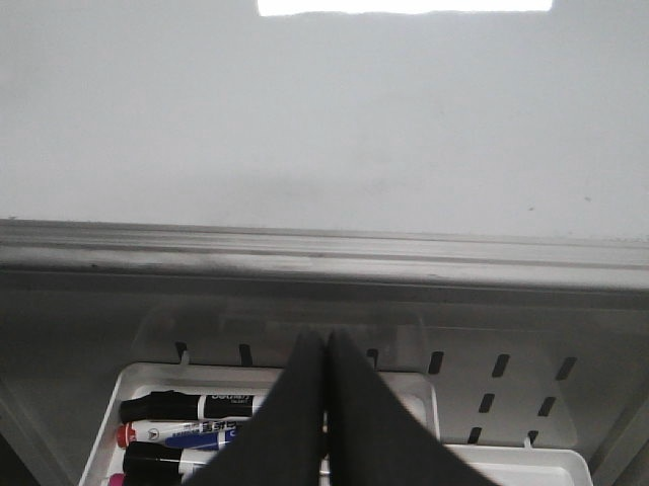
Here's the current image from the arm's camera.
**Question:** In a selfie-style mirrored version of this photo, is the marker tray @ <133, 380> on the left side?
[A] no [B] yes
**Answer:** [A]

**Question:** Dragging the marker tray @ <133, 380> to the right in the image: away from the centre or toward the centre?
[A] toward the centre [B] away from the centre
**Answer:** [A]

